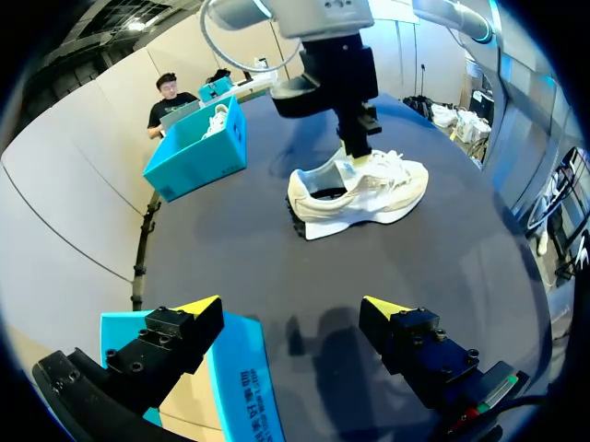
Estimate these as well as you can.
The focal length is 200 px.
Q1. Please estimate how far the spot at (219,362) lies from the shoe at (365,193).
A1. approx. 29.6 centimetres

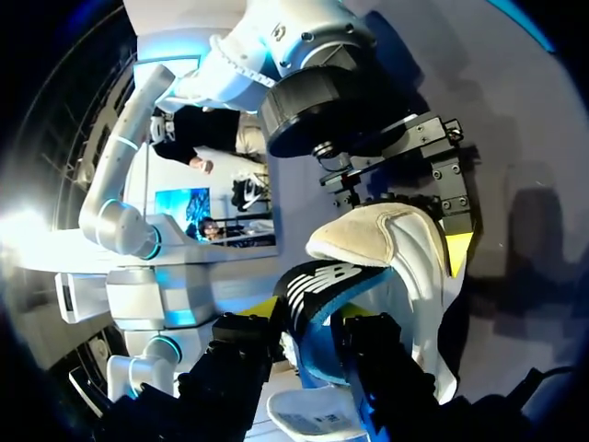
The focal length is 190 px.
Q2. Please estimate how far the insole at (317,308) lies from the spot at (460,153).
A2. approx. 16.4 centimetres

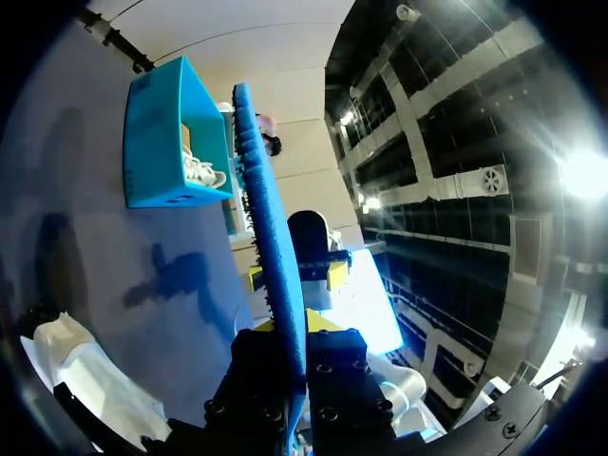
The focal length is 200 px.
Q3. Please estimate how far the spot at (408,319) lies from the shoe at (199,172).
A3. approx. 662.4 centimetres

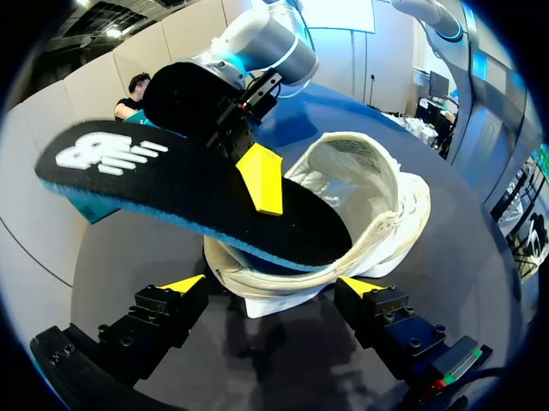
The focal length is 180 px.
Q4. Please estimate how far the spot at (186,231) lies from the spot at (373,164).
A4. approx. 25.9 centimetres

